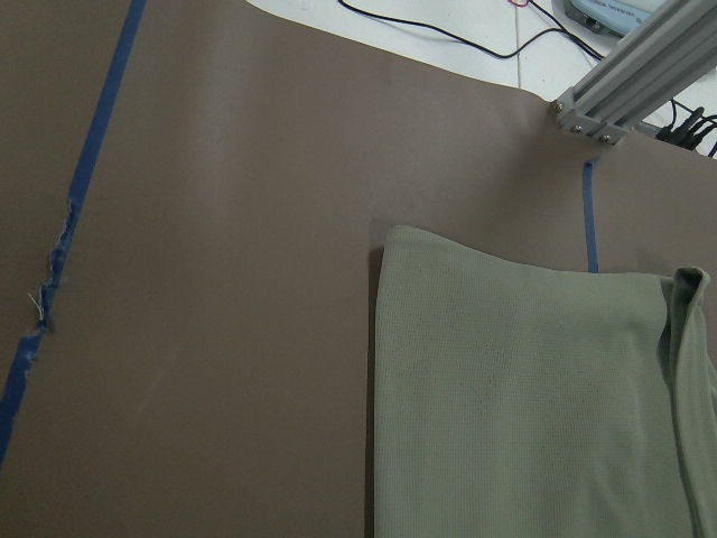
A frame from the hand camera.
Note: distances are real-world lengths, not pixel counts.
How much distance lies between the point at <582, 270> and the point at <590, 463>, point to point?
15.4 cm

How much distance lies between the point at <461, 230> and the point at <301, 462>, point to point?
21.1 cm

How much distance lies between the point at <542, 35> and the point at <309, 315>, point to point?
55.8 cm

